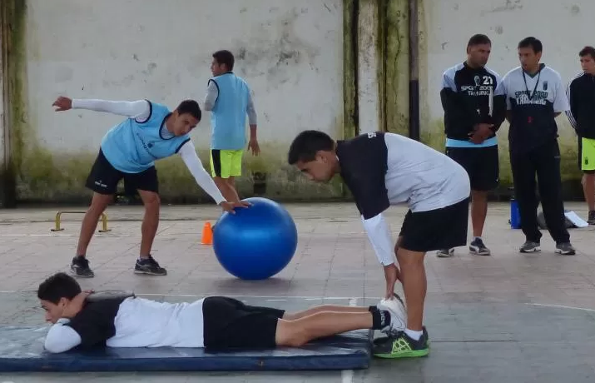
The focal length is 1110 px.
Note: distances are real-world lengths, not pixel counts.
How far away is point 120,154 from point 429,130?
879 centimetres

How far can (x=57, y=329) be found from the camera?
6.27 meters

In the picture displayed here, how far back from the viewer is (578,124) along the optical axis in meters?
13.6

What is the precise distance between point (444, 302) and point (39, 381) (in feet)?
11.1

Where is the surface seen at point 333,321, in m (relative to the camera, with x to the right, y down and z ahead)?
(0.21, 0.75, 6.38)

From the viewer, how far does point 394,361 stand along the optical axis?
633 cm

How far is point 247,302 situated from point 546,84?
3.95 metres

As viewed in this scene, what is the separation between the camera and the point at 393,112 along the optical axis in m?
17.6

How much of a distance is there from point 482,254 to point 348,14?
760 cm

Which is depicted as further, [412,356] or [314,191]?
[314,191]

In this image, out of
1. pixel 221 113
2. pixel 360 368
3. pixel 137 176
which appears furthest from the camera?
pixel 221 113

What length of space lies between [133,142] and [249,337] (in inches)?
140

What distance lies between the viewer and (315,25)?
57.9ft

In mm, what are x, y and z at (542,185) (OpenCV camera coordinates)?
(2335, -60, 10582)

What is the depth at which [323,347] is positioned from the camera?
6.29 m

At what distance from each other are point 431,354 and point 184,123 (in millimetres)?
3430

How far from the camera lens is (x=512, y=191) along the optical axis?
678 inches

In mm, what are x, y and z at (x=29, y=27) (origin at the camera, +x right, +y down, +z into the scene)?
(-4278, -2611, 17862)

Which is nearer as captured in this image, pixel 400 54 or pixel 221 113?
pixel 221 113

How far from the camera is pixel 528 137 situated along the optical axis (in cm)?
1053

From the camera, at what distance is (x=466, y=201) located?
679 cm

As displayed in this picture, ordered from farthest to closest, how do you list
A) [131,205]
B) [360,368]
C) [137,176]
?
[131,205] > [137,176] > [360,368]

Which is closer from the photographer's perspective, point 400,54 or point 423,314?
point 423,314
